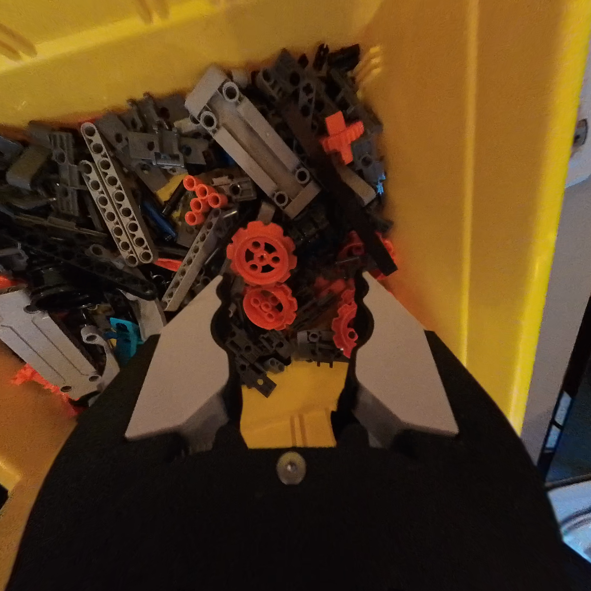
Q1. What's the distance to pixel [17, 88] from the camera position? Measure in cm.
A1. 9.6 cm

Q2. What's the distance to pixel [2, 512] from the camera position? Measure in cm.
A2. 15.1 cm

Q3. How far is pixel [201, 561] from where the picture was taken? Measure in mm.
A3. 39 mm

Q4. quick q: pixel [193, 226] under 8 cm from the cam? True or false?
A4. false

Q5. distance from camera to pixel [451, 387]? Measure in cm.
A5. 7.0 cm

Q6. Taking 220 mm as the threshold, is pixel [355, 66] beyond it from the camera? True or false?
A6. false

